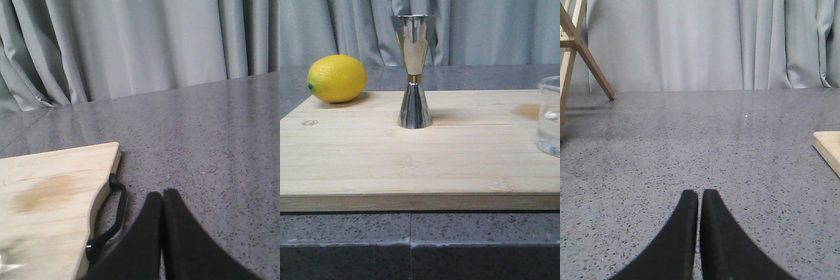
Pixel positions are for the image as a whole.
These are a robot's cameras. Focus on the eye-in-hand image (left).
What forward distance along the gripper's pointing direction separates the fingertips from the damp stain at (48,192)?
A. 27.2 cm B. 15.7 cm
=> B
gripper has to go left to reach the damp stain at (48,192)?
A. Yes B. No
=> A
